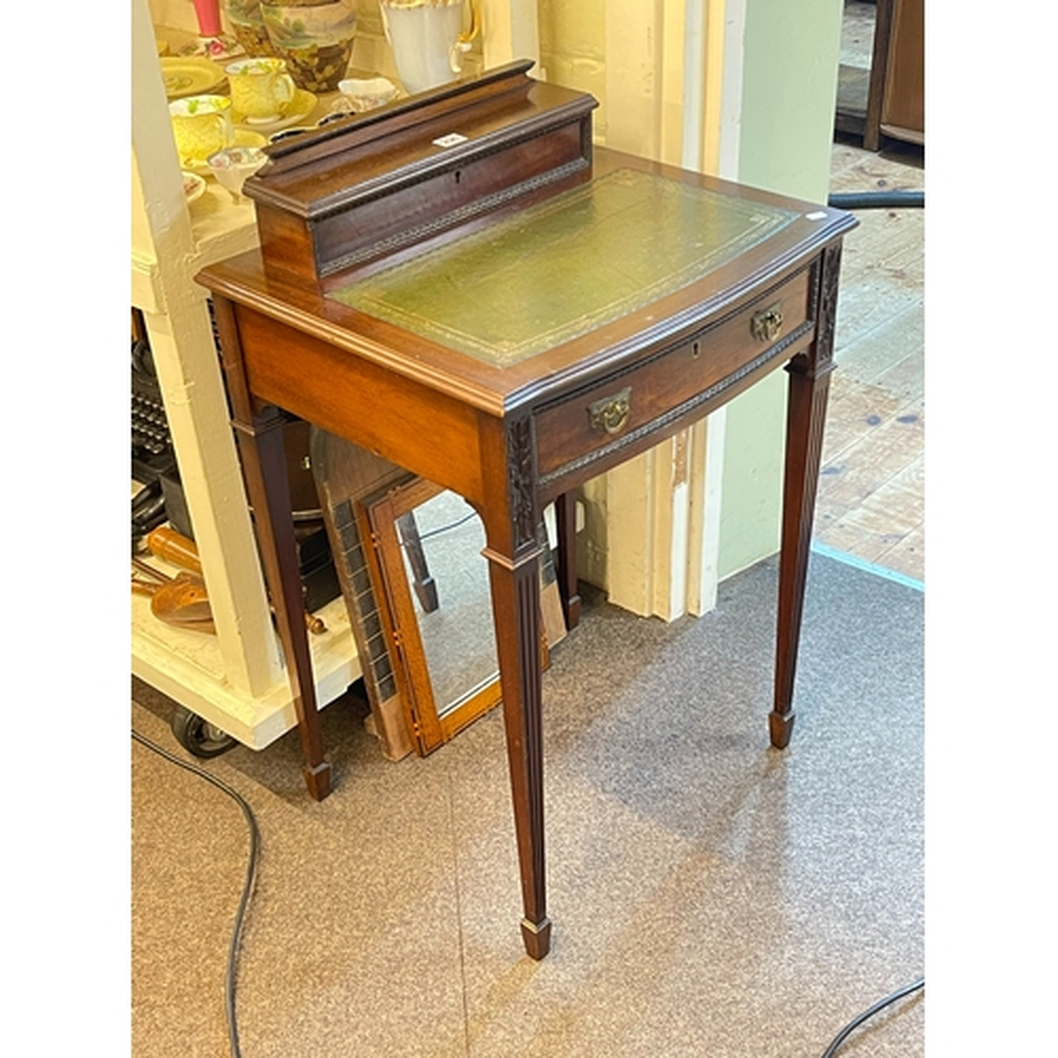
How far does the hinged lid of compartment near [415, 168] lie from the point of view of this shot?
7.6 feet
how big is the green leather desk top near [563, 267] lengthwise
1.7 feet
Determine the distance from the hinged lid of compartment near [415, 168] to the green leather desk top near [563, 267].
0.7 feet
